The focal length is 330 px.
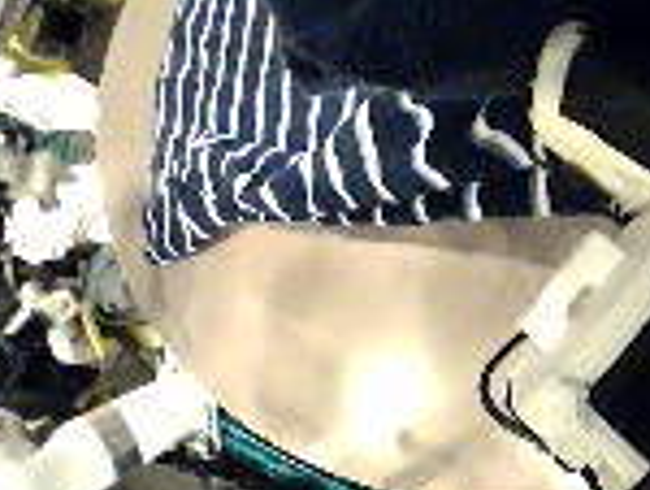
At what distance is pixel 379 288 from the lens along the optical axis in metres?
0.23

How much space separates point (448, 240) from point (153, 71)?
39.4cm

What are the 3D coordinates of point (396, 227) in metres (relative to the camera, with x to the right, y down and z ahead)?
(0.047, -0.013, 0.220)

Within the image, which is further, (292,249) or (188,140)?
(188,140)

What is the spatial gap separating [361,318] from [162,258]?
229 mm

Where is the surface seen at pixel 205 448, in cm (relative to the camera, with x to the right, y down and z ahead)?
(-20.9, 31.3, 45.7)

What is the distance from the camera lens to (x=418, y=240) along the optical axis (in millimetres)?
212

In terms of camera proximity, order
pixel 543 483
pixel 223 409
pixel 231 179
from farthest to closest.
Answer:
pixel 223 409, pixel 231 179, pixel 543 483

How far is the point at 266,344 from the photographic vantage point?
0.948 feet

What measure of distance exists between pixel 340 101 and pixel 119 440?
16.89 inches

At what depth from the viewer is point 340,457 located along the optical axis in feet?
0.84

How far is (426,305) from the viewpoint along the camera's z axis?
0.689ft

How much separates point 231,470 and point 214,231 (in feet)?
1.24

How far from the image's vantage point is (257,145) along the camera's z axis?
27.2 centimetres

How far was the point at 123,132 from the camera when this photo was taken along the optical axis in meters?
0.41

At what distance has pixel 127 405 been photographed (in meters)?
0.37

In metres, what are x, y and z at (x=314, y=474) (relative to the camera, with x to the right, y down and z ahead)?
(-0.025, 0.289, 0.355)

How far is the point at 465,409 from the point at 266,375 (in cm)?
18.4

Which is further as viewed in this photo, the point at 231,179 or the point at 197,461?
the point at 197,461

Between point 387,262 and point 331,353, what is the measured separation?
8.9 centimetres

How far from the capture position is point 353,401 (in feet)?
0.80

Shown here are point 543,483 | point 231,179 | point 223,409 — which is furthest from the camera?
point 223,409

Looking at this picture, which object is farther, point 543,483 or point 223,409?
point 223,409
